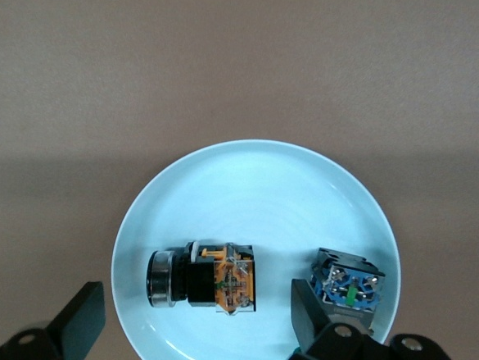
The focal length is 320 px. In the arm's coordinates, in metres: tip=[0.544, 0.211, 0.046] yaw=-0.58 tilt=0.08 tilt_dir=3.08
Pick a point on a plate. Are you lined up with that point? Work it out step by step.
Plate: pixel (258, 151)
Where the gripper would land: (204, 268)
Error right in the image ≈ 0.032 m
Error up in the image ≈ 0.066 m
Image right, in the arm's axes = (cos(yaw), sin(yaw)) = (cos(-0.58), sin(-0.58)) = (0.836, -0.548)
Image up, in the arm's axes = (-sin(yaw), cos(yaw)) = (0.548, 0.836)
Move = error right × image right + error up × image up = 0.032 × (0.836, -0.548) + 0.066 × (0.548, 0.836) = (0.063, 0.038) m
Target = tip + move = (0.544, 0.211) + (0.063, 0.038) = (0.607, 0.249) m
Length of the move = √(0.063² + 0.038²) = 0.074 m
Lined up (within 0.02 m)? 0.074 ≥ 0.02, so no
